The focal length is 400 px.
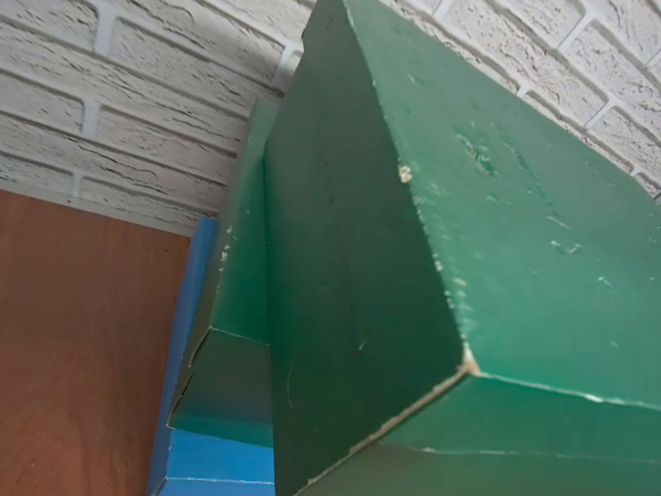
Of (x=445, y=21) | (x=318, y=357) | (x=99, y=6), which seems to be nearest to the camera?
(x=318, y=357)

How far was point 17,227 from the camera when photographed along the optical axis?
45.2 cm

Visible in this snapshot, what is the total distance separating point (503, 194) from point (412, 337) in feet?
0.287

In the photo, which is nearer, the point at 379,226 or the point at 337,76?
the point at 379,226

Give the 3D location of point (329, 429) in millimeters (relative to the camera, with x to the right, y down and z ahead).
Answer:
(0, 59, 133)

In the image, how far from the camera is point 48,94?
45.3cm

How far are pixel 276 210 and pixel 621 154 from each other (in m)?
0.657

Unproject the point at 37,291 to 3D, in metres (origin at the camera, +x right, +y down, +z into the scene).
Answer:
(-0.296, 0.044, 0.415)

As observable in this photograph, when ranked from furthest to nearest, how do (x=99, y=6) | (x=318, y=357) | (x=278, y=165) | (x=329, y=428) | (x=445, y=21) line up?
(x=445, y=21) > (x=99, y=6) > (x=278, y=165) > (x=318, y=357) > (x=329, y=428)

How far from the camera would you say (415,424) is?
0.103m

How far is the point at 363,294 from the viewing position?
135mm

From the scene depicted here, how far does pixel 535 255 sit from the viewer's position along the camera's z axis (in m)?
0.143

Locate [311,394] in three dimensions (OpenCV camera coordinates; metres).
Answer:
(-0.007, 0.054, 0.151)

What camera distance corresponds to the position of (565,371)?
0.107m

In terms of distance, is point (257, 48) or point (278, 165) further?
point (257, 48)

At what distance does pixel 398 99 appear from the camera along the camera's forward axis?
6.81 inches

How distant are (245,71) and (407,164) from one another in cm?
38.9

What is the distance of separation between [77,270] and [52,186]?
13.0 cm

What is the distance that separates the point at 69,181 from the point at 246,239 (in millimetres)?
388

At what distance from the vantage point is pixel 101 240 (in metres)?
0.493

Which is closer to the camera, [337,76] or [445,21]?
[337,76]

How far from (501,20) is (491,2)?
0.084 feet

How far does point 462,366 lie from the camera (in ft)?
0.289
